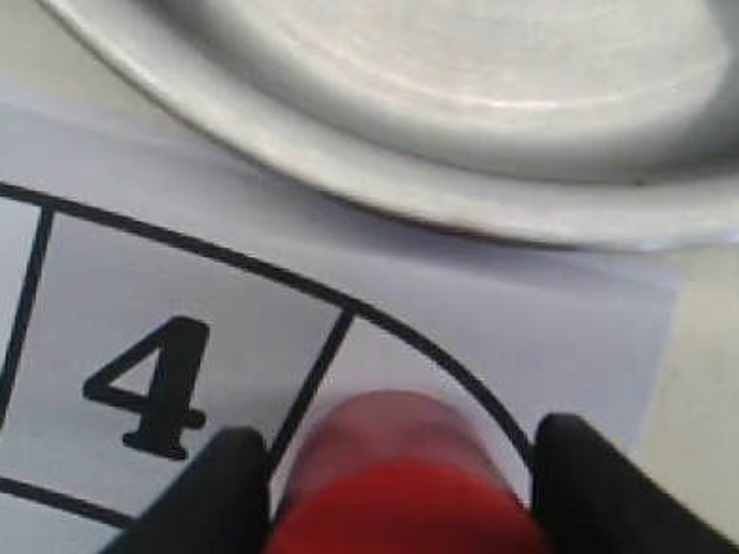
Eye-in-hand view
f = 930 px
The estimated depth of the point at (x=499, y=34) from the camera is 0.15 m.
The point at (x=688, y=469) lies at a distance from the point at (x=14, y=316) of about 0.11 m.
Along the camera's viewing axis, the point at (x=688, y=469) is 0.15 m out.
